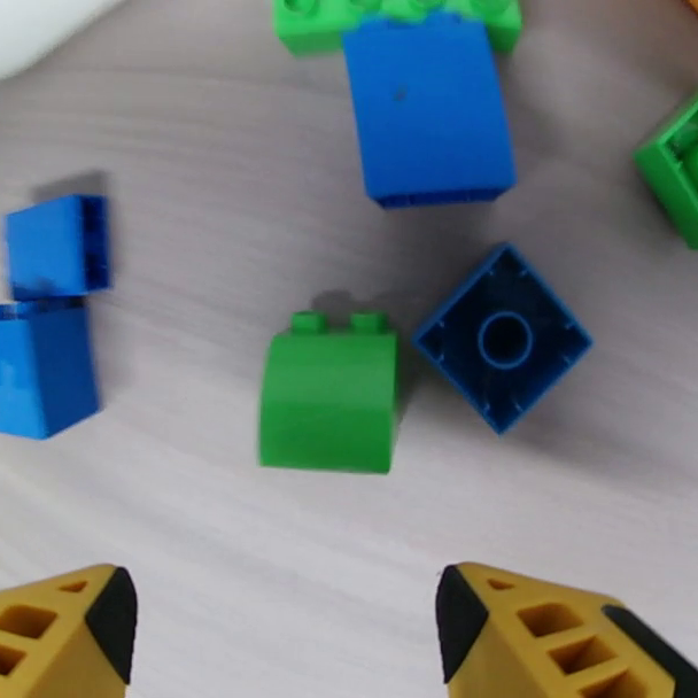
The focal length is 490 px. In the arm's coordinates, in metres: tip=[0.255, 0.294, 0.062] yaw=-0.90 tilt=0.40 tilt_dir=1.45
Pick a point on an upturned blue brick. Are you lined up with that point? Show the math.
Upturned blue brick: at (502, 335)
Spot straight below the gripper: (354, 485)
Offset right in the image ≈ 0.037 m
Offset up in the image ≈ 0.048 m
Image right, in the arm's axes = (cos(yaw), sin(yaw)) = (cos(-0.90), sin(-0.90)) = (0.622, -0.783)
Image up, in the arm's axes = (-sin(yaw), cos(yaw)) = (0.783, 0.622)
Move = offset right × image right + offset up × image up = 0.037 × (0.622, -0.783) + 0.048 × (0.783, 0.622) = (0.061, 0.001) m
Target = tip + move = (0.255, 0.294) + (0.061, 0.001) = (0.316, 0.295) m
Distance to move = √(0.061² + 0.001²) = 0.061 m
Lined up (within 0.02 m)? 0.061 ≥ 0.02, so no
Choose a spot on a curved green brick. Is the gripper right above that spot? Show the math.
Curved green brick: at (331, 396)
Spot straight below the gripper: (354, 485)
Offset right in the image ≈ -0.001 m
Offset up in the image ≈ 0.035 m
Image right, in the arm's axes = (cos(yaw), sin(yaw)) = (cos(-0.90), sin(-0.90)) = (0.622, -0.783)
Image up, in the arm's axes = (-sin(yaw), cos(yaw)) = (0.783, 0.622)
Move = offset right × image right + offset up × image up = -0.001 × (0.622, -0.783) + 0.035 × (0.783, 0.622) = (0.027, 0.023) m
Target = tip + move = (0.255, 0.294) + (0.027, 0.023) = (0.282, 0.317) m
Distance to move = √(0.027² + 0.023²) = 0.035 m
Lined up (within 0.02 m)? 0.035 ≥ 0.02, so no
